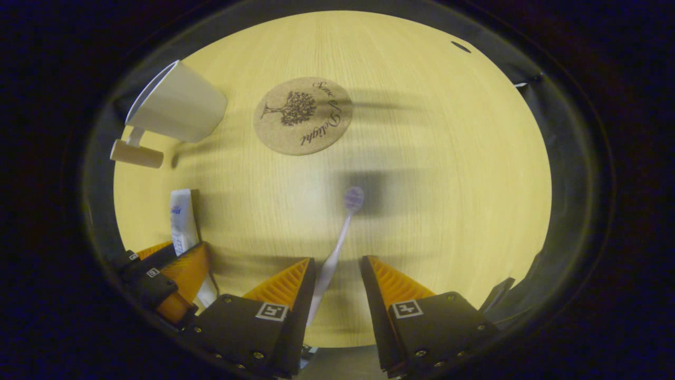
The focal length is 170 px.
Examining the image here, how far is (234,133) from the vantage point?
0.400 ft

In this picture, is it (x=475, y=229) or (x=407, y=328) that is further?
(x=475, y=229)

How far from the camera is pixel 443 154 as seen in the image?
11.9cm

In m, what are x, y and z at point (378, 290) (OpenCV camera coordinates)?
(0.029, 0.059, 0.094)

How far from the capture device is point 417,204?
0.124 meters

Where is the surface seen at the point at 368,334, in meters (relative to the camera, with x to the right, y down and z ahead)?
(0.041, 0.163, 0.140)

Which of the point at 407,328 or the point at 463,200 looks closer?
the point at 407,328

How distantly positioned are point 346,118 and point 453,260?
0.555ft

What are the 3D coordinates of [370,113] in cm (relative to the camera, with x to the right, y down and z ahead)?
(3.1, -8.4, 11.8)

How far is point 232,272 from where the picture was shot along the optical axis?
134mm

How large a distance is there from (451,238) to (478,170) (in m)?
0.079

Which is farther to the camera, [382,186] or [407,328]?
[382,186]

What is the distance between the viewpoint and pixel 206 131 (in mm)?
115

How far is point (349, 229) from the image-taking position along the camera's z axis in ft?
0.418

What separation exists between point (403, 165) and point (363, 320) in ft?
0.547

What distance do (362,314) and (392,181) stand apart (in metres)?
0.141

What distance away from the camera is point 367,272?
119 millimetres

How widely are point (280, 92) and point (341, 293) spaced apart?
0.668 feet

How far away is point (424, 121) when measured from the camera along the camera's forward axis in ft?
0.383

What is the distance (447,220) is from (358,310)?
12.2cm

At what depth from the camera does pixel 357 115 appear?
0.118 m
